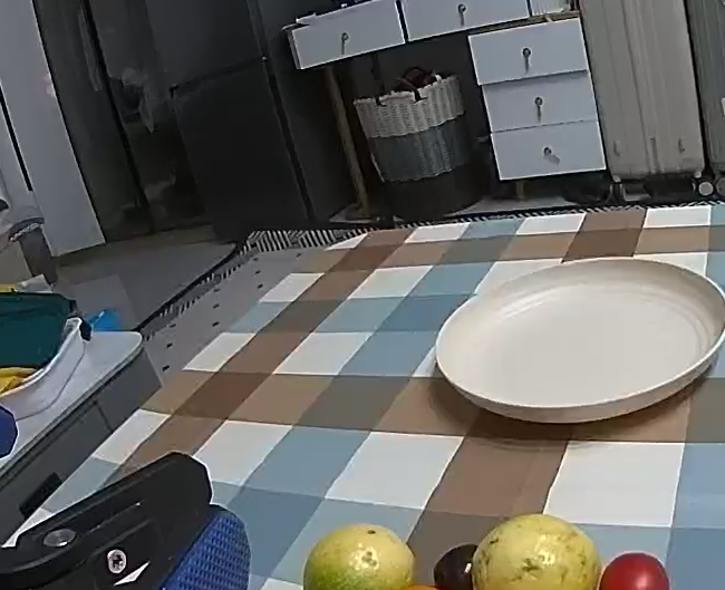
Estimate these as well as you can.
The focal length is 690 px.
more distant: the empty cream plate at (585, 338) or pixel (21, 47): pixel (21, 47)
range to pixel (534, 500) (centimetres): 34.0
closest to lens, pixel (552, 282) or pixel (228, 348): pixel (552, 282)
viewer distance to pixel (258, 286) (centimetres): 226.2
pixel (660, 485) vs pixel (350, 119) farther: pixel (350, 119)
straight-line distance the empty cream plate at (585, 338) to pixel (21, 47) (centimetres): 347.4
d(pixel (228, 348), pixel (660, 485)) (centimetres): 43.2
